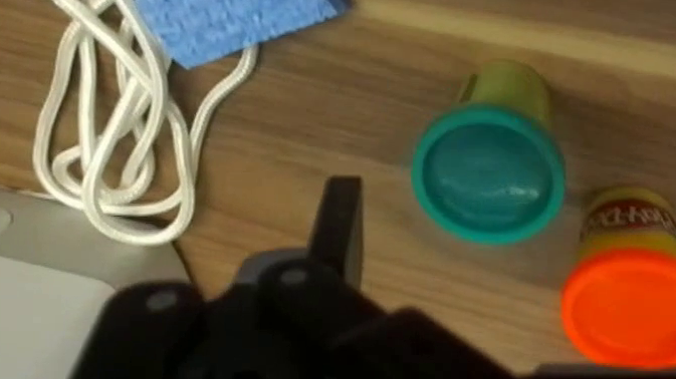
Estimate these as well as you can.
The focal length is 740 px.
Can the hand, opened 0.03 meters, get around the round teal lid @ (487,174)?
A. No
B. Yes
A
